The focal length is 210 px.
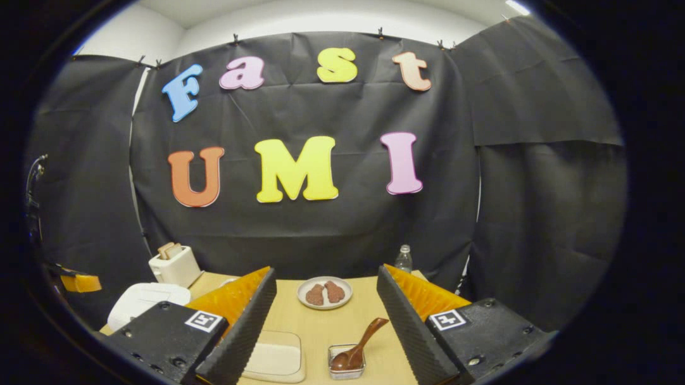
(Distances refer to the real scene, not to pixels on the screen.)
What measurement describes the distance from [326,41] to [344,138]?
0.699 meters

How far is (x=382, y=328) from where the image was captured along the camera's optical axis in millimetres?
464

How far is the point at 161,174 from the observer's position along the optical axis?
2.204 ft

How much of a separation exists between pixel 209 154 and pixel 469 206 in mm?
1301

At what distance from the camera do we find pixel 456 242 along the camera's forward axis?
3.037ft

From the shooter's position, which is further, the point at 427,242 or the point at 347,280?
the point at 427,242

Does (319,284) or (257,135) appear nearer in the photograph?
(319,284)

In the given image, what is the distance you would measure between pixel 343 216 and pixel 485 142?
0.850 m

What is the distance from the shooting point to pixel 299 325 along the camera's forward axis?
0.483 meters

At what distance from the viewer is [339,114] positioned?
87.4 cm

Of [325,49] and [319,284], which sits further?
[325,49]

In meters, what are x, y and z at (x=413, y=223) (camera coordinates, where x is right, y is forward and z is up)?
(0.334, 0.903, -0.165)

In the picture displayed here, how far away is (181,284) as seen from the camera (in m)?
0.523

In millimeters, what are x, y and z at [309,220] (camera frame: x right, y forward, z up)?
(-140, 852, -133)

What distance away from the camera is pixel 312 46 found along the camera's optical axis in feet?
2.722

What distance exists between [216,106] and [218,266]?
34.51 inches

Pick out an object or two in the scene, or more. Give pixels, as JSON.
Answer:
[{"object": "brown wooden spoon", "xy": [361, 344]}]

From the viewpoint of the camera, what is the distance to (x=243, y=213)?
80.5 centimetres
